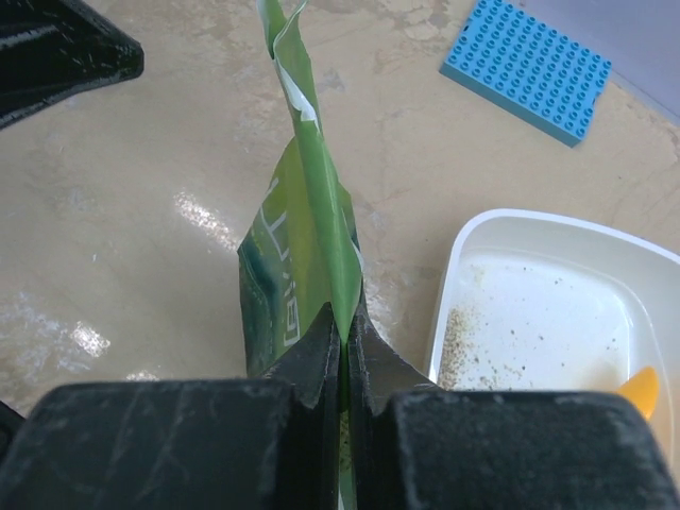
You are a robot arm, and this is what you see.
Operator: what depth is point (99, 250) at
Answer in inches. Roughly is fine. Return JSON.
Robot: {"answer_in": 16}
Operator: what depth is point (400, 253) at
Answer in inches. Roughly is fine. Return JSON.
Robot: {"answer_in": 18}
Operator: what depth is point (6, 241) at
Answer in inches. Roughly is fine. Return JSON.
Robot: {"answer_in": 15}
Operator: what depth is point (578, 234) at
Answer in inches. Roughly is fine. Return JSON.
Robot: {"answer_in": 16}
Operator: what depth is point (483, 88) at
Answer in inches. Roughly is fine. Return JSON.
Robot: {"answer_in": 19}
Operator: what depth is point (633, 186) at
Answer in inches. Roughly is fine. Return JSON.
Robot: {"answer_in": 20}
